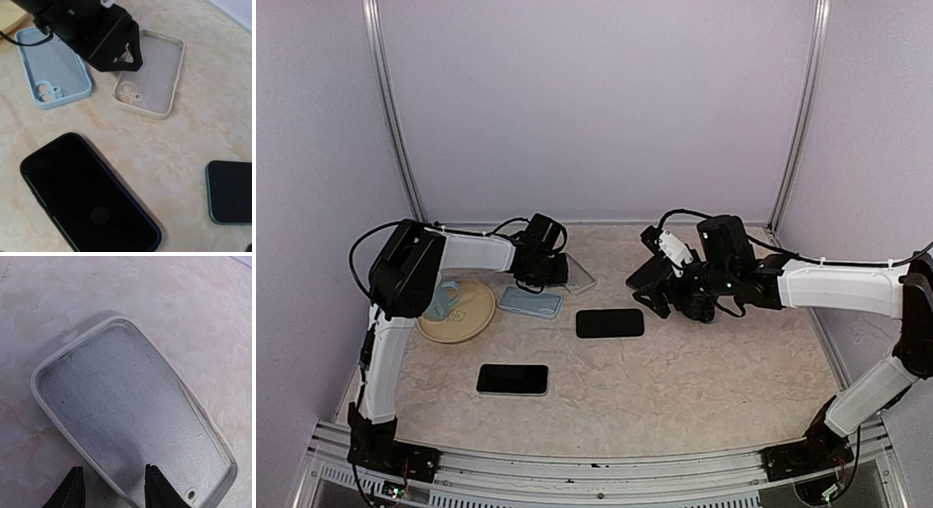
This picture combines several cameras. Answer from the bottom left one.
up or down in the picture so the gripper points at the white case at (127,419)
Use a full sentence.
Per the wrist feed, pointing the jaws at the white case at (127,419) needs a move up.
Sideways, where's the white case at (127,419) compared to the fingertips? Use a full sentence.
To line the gripper up with the white case at (127,419), it needs to move 0.8 centimetres to the right.
